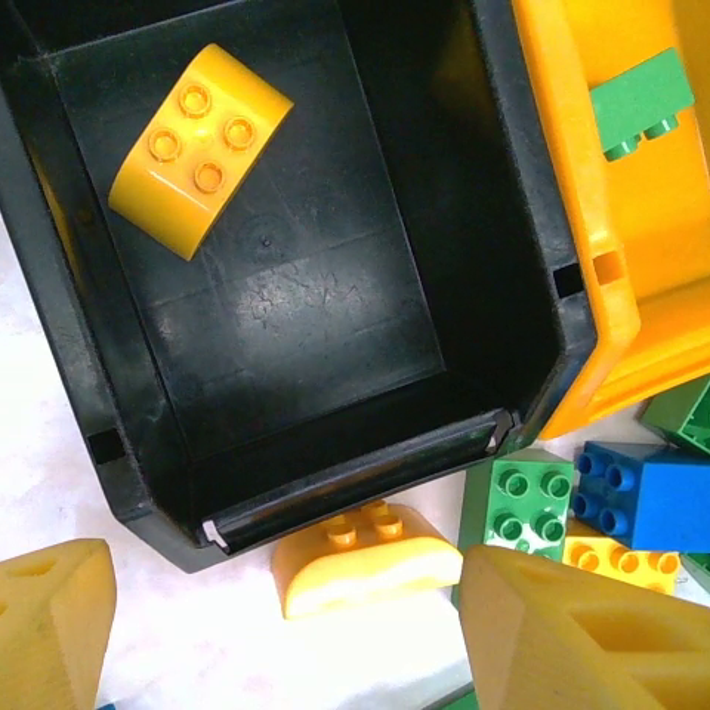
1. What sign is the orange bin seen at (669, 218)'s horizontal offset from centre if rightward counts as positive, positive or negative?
positive
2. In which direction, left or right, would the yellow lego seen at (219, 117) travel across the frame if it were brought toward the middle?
right
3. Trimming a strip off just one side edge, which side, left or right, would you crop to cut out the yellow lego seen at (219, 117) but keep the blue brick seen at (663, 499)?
left
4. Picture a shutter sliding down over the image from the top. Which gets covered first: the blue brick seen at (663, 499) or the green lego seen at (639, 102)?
the green lego
